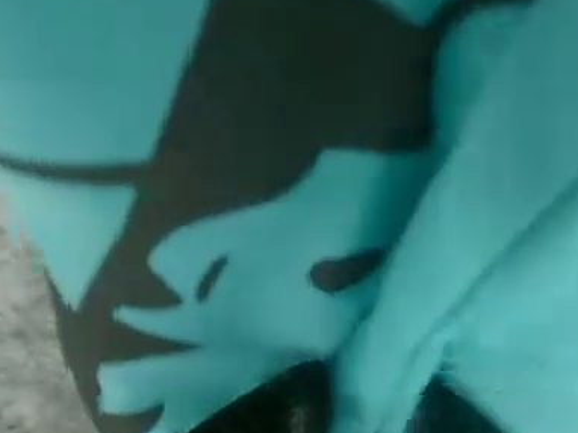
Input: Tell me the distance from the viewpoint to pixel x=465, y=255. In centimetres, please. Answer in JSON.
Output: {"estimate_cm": 10.3}
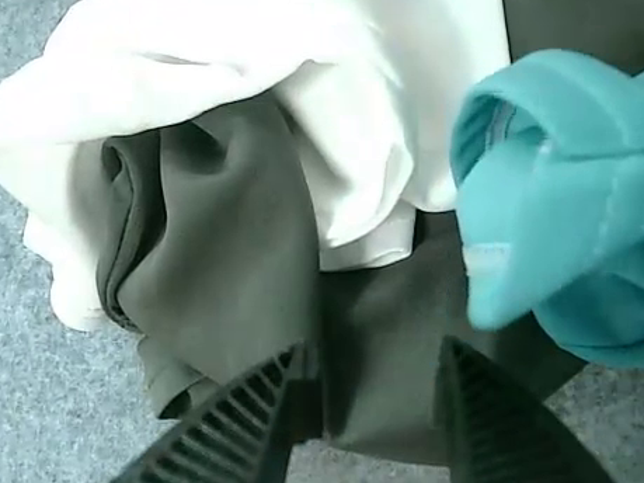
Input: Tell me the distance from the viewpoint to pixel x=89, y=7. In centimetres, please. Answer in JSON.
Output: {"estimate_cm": 19.4}
